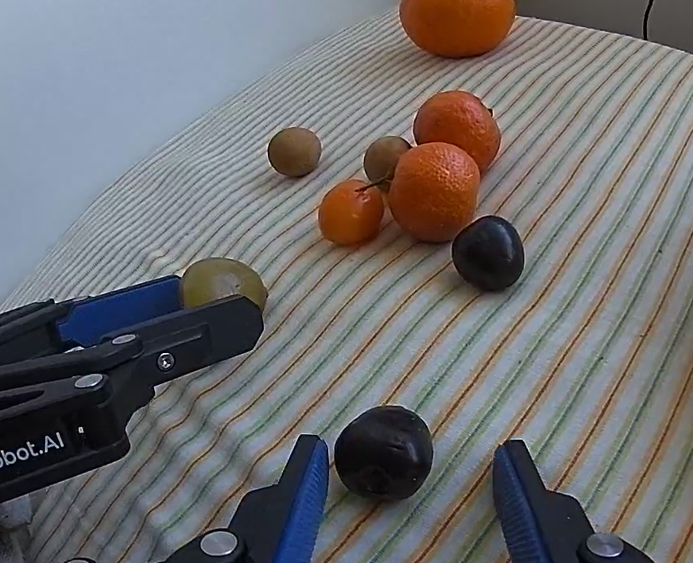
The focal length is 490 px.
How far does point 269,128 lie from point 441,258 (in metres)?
0.17

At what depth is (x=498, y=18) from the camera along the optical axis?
10.20 inches

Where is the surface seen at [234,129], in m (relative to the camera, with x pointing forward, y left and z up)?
(0.307, 0.075, 0.100)

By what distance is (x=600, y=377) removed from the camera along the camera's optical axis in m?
0.12

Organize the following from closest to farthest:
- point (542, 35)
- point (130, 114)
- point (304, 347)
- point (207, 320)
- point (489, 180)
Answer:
point (207, 320)
point (304, 347)
point (489, 180)
point (542, 35)
point (130, 114)

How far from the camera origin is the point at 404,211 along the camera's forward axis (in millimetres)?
173

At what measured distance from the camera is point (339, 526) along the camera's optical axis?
117 mm

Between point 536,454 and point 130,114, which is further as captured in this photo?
point 130,114

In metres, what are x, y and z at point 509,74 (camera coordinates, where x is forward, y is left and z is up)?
(0.253, -0.090, 0.121)

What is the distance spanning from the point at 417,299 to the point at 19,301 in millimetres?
263

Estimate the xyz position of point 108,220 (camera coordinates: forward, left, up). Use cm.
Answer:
(28.2, 15.0, 4.1)

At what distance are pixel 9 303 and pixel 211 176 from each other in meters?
0.17

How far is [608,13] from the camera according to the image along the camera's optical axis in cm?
40.0

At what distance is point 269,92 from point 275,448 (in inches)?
10.48

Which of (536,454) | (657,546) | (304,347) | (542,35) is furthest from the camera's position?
(542,35)

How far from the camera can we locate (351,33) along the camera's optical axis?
36.9 cm

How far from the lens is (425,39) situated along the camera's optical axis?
0.28 metres

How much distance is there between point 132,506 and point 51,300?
0.09 meters

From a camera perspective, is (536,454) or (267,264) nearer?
(536,454)

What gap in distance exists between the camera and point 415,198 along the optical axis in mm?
169

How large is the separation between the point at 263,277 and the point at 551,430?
0.12 m

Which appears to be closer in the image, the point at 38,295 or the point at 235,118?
the point at 38,295

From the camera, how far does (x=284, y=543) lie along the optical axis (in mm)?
76
